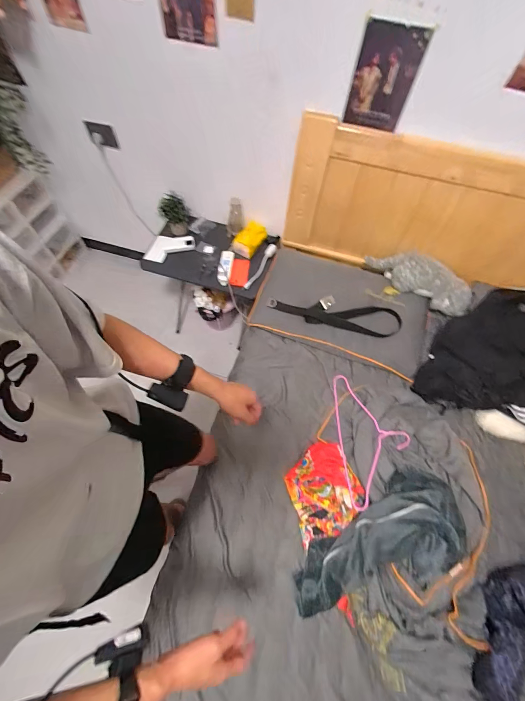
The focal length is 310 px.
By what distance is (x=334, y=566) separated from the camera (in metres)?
0.858

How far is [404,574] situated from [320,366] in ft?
2.170

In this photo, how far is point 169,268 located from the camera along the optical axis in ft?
4.797

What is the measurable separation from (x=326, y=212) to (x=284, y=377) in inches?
29.02

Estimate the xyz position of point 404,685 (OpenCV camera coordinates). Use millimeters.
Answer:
(344, 809, 741)

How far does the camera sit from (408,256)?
3.993 feet

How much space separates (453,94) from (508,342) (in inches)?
33.15

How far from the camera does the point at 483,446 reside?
3.630ft

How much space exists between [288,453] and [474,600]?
0.625 metres

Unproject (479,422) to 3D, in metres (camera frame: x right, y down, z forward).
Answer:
(0.794, 0.264, 1.121)

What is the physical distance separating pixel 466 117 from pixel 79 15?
4.444 ft

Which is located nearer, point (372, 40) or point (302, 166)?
point (372, 40)

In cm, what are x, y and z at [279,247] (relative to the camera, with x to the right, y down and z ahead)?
(7.8, -48.2, 143.5)

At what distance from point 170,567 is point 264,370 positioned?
68.7 cm

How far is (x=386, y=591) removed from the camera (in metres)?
0.792

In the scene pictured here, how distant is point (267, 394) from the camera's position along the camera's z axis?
112.4cm

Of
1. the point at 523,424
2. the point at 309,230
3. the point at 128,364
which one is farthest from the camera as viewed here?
the point at 309,230

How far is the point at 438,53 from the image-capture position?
829mm

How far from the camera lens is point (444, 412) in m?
1.131

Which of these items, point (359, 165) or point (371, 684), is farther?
point (359, 165)

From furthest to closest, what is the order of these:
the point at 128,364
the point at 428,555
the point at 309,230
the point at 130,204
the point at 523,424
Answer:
the point at 130,204 > the point at 309,230 > the point at 523,424 > the point at 428,555 > the point at 128,364

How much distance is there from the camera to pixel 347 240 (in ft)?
4.628

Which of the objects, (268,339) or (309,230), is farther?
(309,230)
